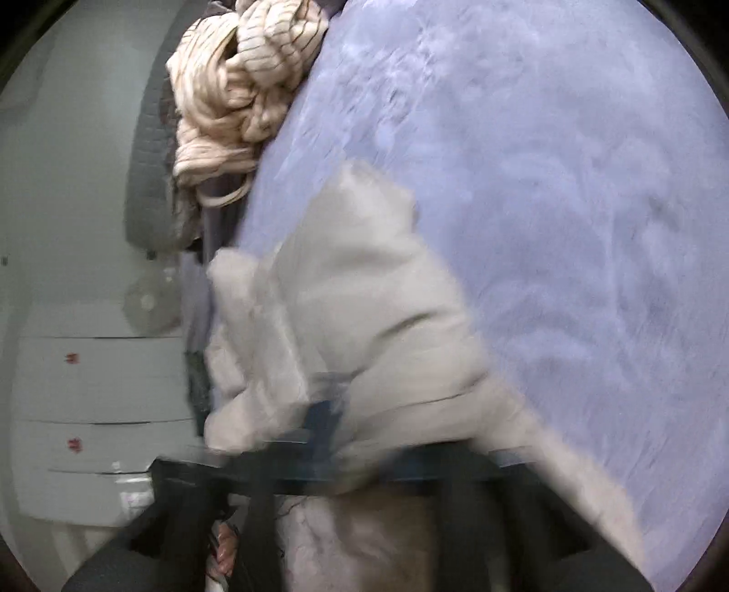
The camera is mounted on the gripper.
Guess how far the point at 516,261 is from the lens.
approximately 88 mm
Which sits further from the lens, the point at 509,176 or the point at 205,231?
the point at 205,231
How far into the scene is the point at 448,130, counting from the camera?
approximately 110 mm
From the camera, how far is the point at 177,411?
approximately 1669 mm
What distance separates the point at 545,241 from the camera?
approximately 79 mm
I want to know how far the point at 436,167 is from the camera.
approximately 117 mm
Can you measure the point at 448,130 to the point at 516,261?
approximately 73 mm
